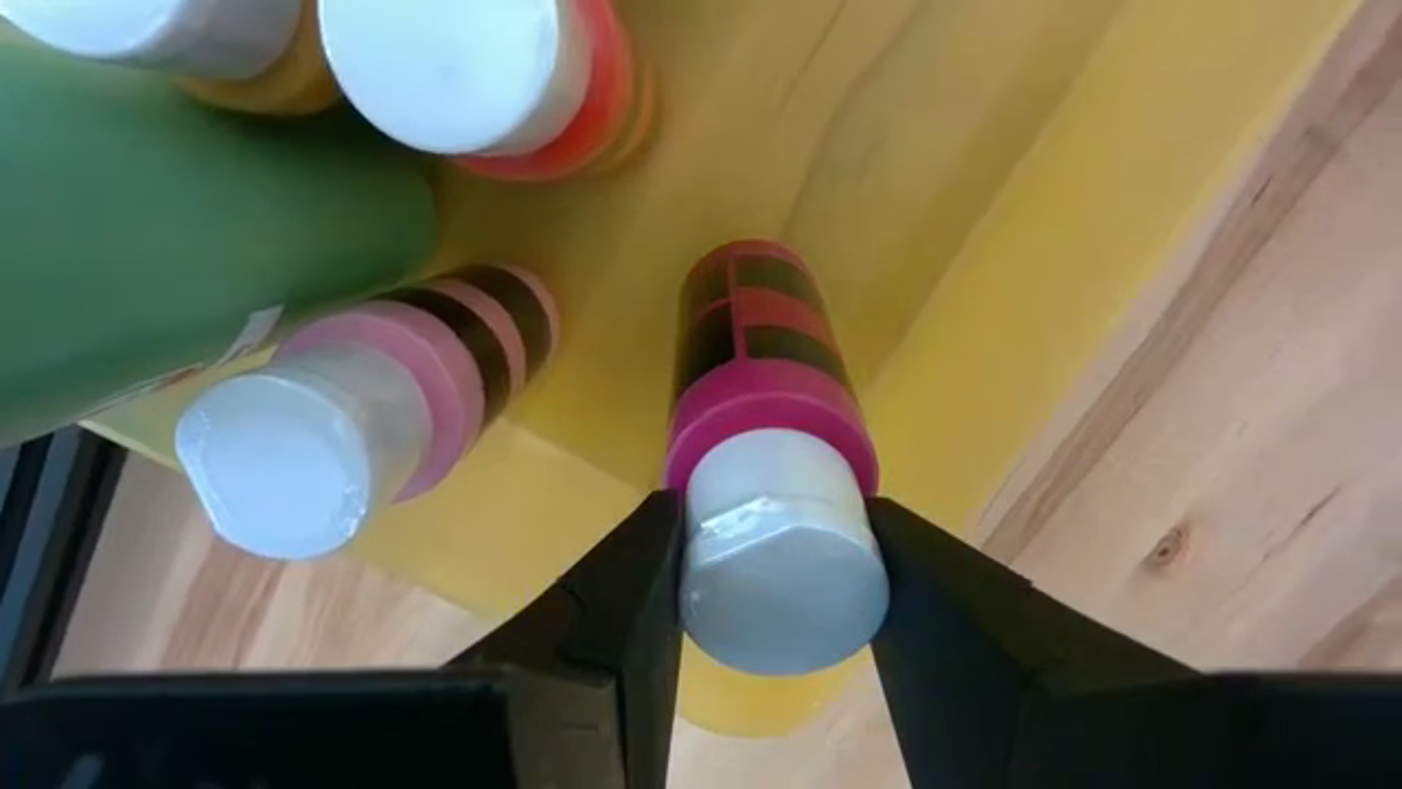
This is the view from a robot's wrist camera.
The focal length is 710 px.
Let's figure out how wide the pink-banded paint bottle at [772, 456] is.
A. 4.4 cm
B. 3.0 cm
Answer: B. 3.0 cm
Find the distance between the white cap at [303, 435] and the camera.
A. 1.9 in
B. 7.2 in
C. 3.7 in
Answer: C. 3.7 in
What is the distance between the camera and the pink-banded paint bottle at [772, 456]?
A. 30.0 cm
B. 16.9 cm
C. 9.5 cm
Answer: C. 9.5 cm
